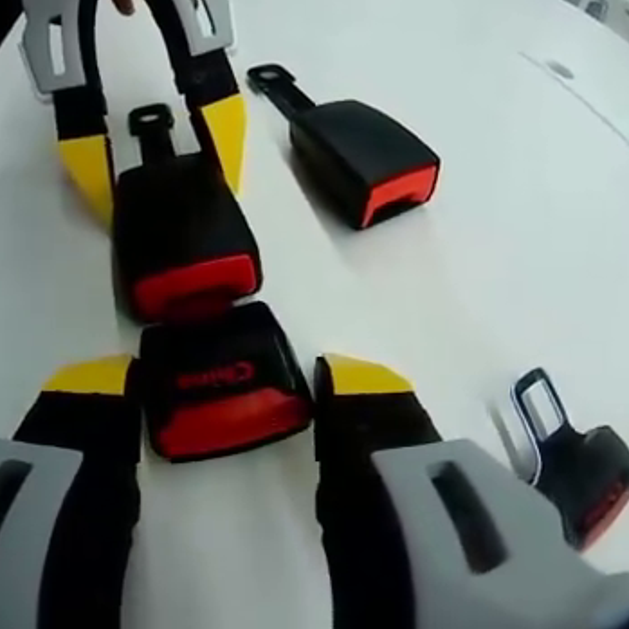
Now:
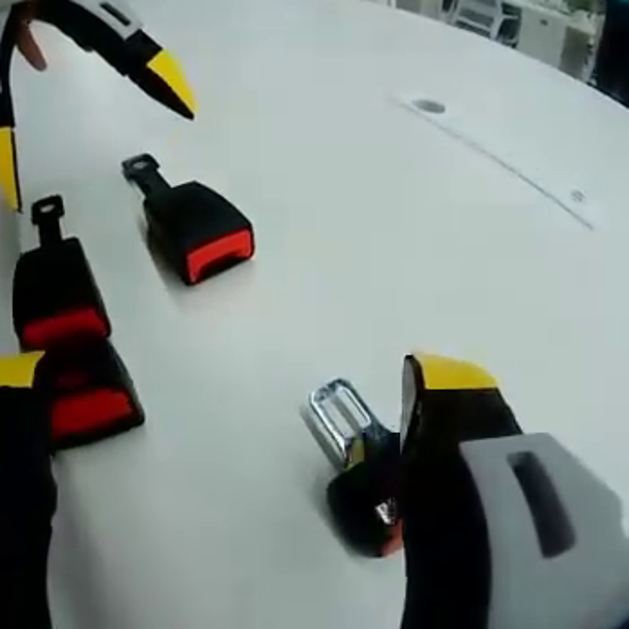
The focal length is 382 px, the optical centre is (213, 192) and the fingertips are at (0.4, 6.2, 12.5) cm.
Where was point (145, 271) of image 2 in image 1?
[294, 203]
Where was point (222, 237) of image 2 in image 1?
[406, 173]
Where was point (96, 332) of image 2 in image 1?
[240, 288]
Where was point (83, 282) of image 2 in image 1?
[222, 215]
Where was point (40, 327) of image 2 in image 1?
[157, 282]
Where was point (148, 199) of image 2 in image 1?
[298, 117]
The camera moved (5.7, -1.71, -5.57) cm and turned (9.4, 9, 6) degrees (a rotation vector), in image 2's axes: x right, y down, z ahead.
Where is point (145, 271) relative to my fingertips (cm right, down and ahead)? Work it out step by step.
Same point in image 1: (294, 203)
Lens distortion: small
With the camera's turn undone = (294, 203) rotated by (-9.4, -9, -6) degrees = (238, 260)
Parallax in x = 238 - 145 = 93 px
Pixels from centre = 238 - 213 = 25 px
Depth = (focal length × move right - pixels from centre × move ahead) / parallax = (382 × 5.7 - 25 × (-5.57)) / 93 = (2177.4 - (-139.25)) / 93 = 2316.65 / 93 = 24.9 cm
Right of the camera ≈ -4.6 cm
Down from the camera ≈ 5.2 cm
From the fingertips = (right, down, depth) - fingertips = (-4.6, 5.2, 24.9) - (0.4, 6.2, 12.5) = (-5.0, -1.0, 12.4) cm
If I closed now, would that point be between the fingertips? no
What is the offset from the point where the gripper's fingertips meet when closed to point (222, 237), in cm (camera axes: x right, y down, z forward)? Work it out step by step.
Same point in image 1: (406, 173)
Lens distortion: too large to triangulate
Depth ≈ 22.1 cm
Right of the camera = (x - centre x) × depth / focal length = (222 - 213) × 22.1 / 382 = 0.5 cm
Down from the camera = (y - centre y) × depth / focal length = (237 - 192) × 22.1 / 382 = 2.6 cm
From the fingertips = (right, down, depth) - fingertips = (0.5, 2.6, 22.1) - (0.4, 6.2, 12.5) = (0.1, -3.6, 9.6) cm
If I closed now, would that point be between the fingertips? no
